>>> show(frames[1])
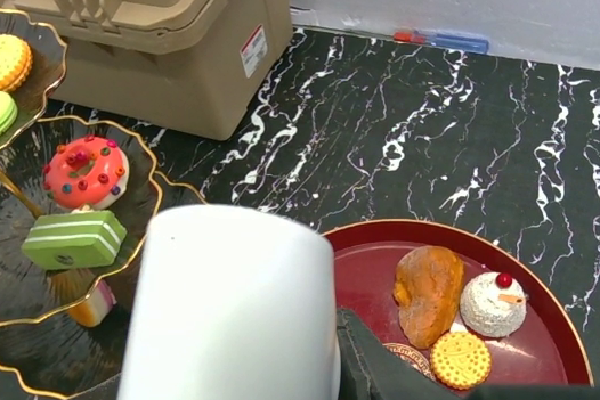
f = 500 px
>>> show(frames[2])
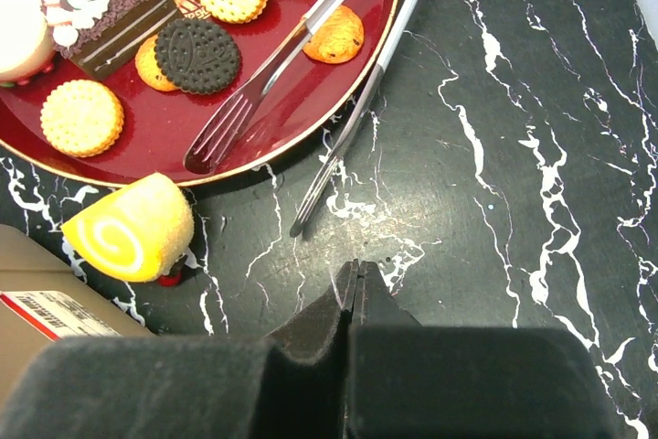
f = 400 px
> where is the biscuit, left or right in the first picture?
Right
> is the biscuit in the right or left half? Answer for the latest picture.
Left
